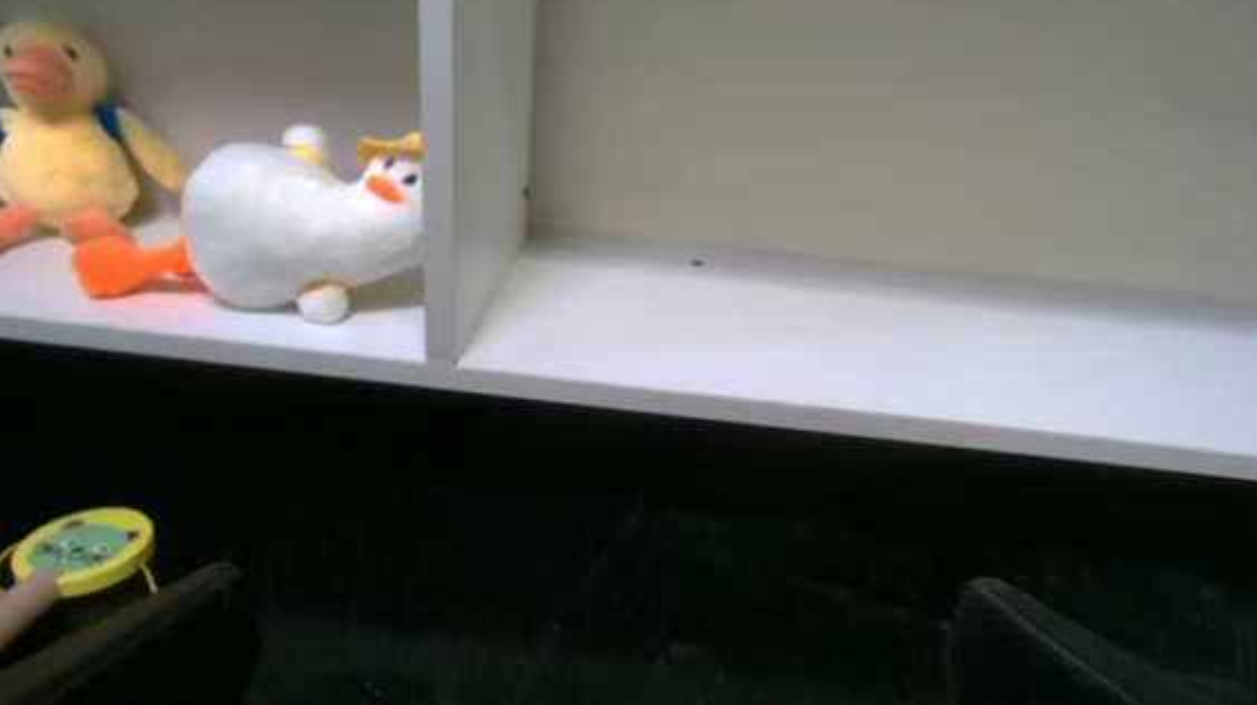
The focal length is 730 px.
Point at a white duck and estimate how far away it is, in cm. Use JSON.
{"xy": [298, 233], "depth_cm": 30.8}
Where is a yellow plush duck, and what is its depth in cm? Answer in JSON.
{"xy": [59, 132], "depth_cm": 38.1}
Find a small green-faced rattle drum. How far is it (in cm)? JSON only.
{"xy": [88, 549], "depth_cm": 29.7}
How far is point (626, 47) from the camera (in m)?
0.435
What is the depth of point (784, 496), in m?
0.374
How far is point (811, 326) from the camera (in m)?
0.386
